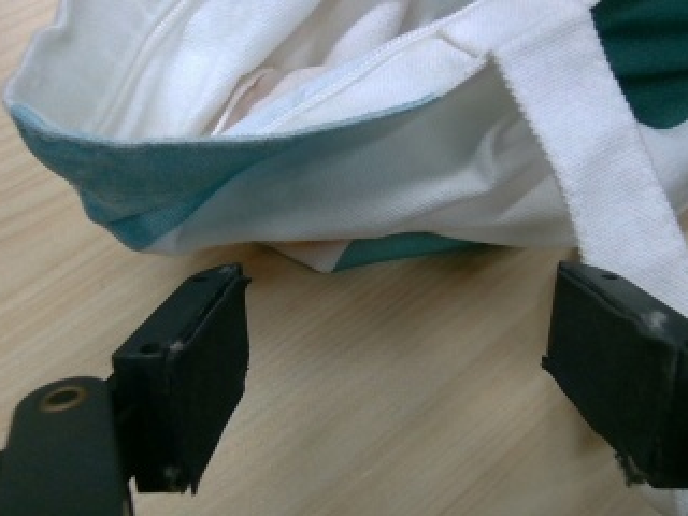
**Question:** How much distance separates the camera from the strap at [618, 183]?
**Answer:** Maybe 3.7 in.

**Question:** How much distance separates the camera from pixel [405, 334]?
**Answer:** Maybe 6.3 in.

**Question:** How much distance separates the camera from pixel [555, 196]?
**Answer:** Maybe 4.8 in.

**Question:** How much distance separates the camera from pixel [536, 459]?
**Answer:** Maybe 5.6 in.

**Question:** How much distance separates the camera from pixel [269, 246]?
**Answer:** Maybe 7.0 in.

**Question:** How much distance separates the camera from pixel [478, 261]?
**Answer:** Maybe 6.8 in.

